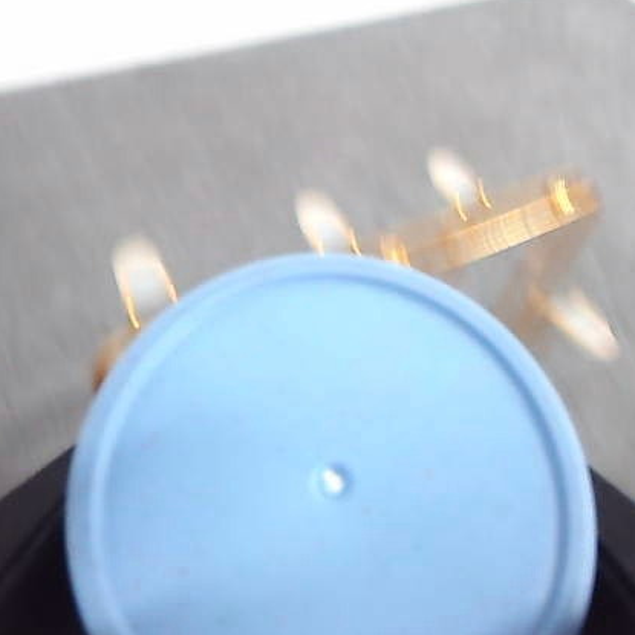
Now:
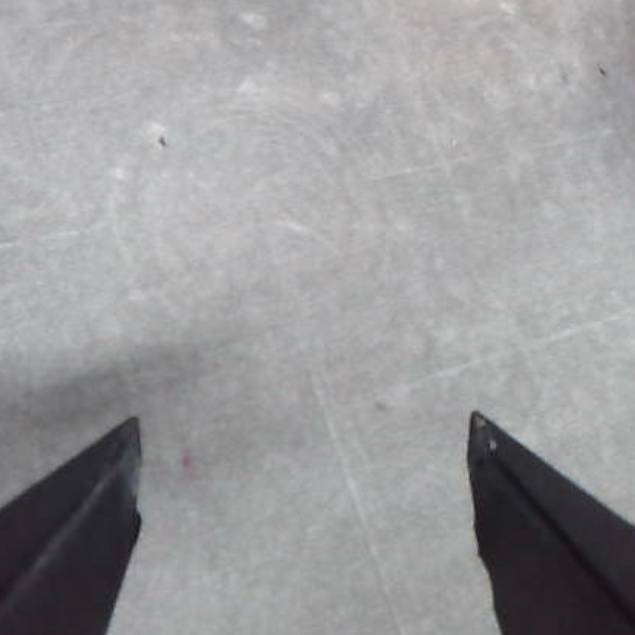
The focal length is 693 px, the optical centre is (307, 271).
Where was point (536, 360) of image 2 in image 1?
out of view
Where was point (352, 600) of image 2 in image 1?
out of view
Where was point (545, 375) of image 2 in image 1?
out of view
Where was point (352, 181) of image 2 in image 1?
out of view
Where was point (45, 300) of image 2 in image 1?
out of view
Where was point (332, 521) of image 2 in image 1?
out of view
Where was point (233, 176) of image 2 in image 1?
out of view
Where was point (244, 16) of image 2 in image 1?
out of view
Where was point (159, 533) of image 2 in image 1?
out of view
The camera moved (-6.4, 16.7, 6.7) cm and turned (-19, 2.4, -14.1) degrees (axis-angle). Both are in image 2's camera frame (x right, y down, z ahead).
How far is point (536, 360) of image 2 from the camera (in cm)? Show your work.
Same point in image 1: out of view, so can't triangulate
Depth by eye ≈ 26.9 cm
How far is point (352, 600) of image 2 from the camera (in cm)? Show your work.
Same point in image 1: out of view, so can't triangulate
Depth by eye ≈ 21.9 cm
